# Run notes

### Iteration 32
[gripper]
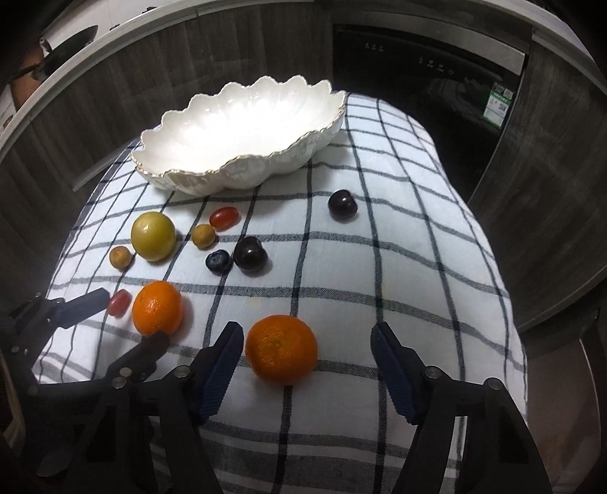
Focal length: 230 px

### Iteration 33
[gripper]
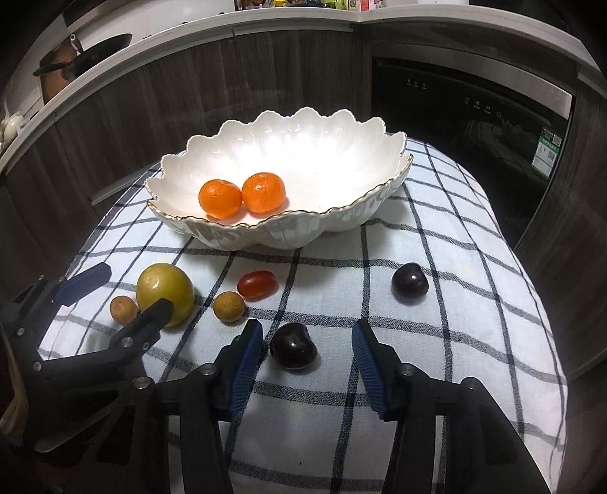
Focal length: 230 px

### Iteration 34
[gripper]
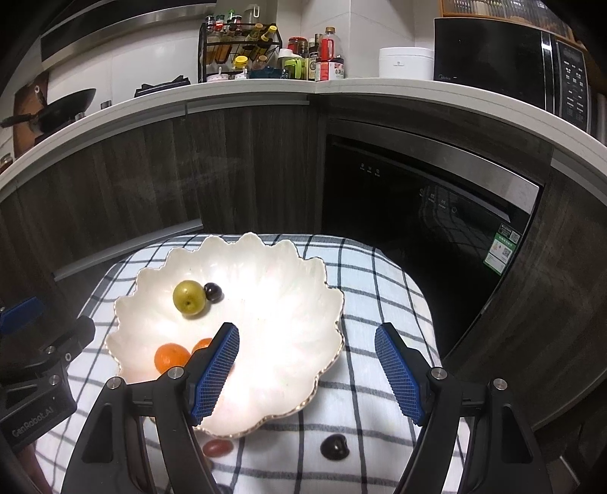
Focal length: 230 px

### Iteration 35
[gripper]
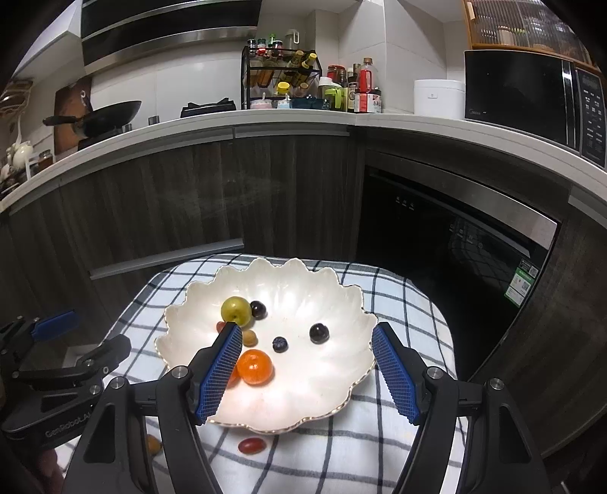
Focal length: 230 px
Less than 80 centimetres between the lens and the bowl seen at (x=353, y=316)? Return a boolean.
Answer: True
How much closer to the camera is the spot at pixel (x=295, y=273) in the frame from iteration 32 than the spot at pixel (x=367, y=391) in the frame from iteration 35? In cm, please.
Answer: 7.4 centimetres.
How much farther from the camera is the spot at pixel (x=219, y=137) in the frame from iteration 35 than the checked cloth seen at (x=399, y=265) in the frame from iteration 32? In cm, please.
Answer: 35.7 centimetres.
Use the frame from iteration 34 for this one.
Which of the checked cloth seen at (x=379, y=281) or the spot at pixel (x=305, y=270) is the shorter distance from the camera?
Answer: The spot at pixel (x=305, y=270).
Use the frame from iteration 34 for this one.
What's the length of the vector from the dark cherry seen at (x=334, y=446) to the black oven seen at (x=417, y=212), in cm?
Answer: 46.1 centimetres.
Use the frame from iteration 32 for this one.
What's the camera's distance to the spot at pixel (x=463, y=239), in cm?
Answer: 18.8 centimetres.
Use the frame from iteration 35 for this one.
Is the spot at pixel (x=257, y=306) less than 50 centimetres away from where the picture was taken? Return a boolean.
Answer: True
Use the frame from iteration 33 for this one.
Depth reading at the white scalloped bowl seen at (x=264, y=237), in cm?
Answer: 15.3 centimetres.
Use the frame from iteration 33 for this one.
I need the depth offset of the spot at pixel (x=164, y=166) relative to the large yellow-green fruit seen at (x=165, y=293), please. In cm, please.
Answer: 9.0 centimetres.
